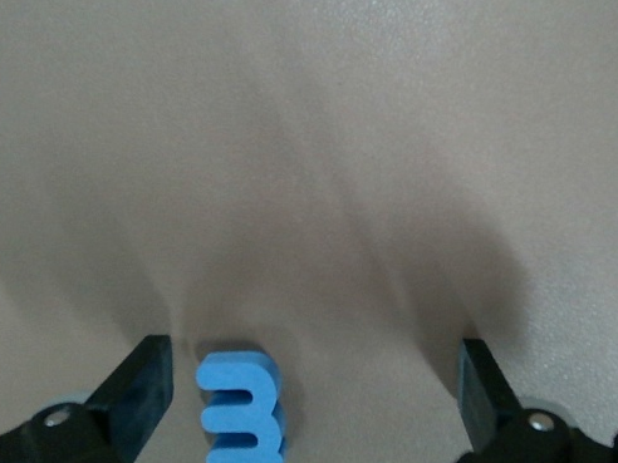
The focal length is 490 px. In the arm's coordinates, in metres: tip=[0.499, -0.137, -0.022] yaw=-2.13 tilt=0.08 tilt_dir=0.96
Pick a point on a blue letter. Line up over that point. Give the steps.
Blue letter: at (241, 420)
Where the gripper would land: (316, 362)
Offset right in the image ≈ -0.019 m
Offset up in the image ≈ -0.009 m
Image right, in the arm's axes = (cos(yaw), sin(yaw)) = (cos(-2.13), sin(-2.13)) = (-0.531, -0.848)
Image up, in the arm's axes = (-sin(yaw), cos(yaw)) = (0.848, -0.531)
Move = offset right · image right + offset up · image up = -0.019 · (-0.531, -0.848) + (-0.009) · (0.848, -0.531) = (0.002, 0.021) m
Target = tip + move = (0.499, -0.137) + (0.002, 0.021) = (0.501, -0.116) m
Distance to move = √(0.002² + 0.021²) = 0.021 m
Lined up before the move (within 0.02 m)? 0.021 ≥ 0.02, so no
